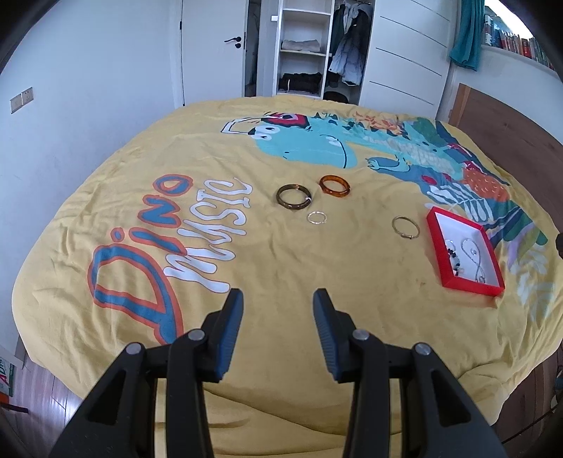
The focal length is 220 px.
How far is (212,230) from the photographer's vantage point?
36.9cm

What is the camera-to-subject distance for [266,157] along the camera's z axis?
56.6cm

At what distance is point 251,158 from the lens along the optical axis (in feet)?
1.82

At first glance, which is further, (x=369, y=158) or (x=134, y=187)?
(x=369, y=158)

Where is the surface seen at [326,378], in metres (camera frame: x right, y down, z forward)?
(0.058, 0.171, 0.217)

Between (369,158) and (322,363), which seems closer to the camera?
(322,363)

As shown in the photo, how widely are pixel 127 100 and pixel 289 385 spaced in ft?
6.88

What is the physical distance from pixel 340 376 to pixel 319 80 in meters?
1.86

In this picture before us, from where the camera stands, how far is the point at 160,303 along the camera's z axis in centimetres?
26.2

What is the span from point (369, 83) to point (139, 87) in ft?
6.38

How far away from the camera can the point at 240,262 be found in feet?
1.08

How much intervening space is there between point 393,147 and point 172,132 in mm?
880

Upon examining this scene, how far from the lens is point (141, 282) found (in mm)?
280

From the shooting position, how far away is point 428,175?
606mm

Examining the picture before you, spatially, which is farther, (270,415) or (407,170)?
(407,170)

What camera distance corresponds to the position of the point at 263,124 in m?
0.75

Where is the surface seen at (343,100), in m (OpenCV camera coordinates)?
(0.619, -1.302, 1.699)

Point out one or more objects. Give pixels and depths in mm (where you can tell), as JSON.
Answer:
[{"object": "gold bangle", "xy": [406, 227]}, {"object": "dark brown bangle", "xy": [294, 196]}, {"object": "thin silver ring", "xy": [317, 217]}, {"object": "amber bangle", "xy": [334, 186]}, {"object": "yellow dinosaur bedspread", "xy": [246, 247], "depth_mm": 354}, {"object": "red jewelry box", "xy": [436, 234], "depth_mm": 385}]
